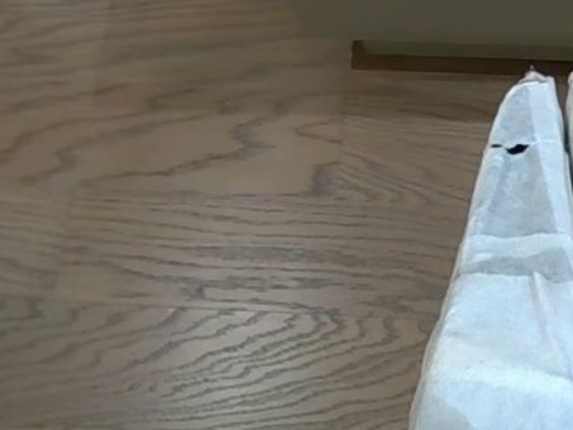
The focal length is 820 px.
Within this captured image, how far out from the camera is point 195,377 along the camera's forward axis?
3.119ft

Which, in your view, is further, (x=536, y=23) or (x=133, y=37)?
(x=133, y=37)

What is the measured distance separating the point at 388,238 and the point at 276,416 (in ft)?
0.730

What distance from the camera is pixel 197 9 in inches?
41.60

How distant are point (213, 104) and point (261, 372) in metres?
0.319

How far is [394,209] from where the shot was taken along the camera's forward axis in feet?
3.100

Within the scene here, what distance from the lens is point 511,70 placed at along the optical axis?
935 mm

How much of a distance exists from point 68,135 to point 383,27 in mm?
406

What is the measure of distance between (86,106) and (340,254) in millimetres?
357

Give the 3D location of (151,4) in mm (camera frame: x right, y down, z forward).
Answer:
(-163, -261, 1072)

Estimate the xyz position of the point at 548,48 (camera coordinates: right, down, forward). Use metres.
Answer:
(0.280, -0.180, 0.856)

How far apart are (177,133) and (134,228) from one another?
11.9 cm

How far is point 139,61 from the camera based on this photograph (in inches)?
41.53

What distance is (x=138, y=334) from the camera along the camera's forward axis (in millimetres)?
975

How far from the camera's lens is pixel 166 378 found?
3.139 ft

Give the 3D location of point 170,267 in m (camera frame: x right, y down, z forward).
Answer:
(-0.123, 0.057, 0.985)

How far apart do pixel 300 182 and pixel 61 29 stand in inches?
14.21

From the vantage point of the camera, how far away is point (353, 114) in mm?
982

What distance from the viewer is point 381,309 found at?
0.923 m

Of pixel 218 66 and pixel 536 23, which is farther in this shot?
pixel 218 66
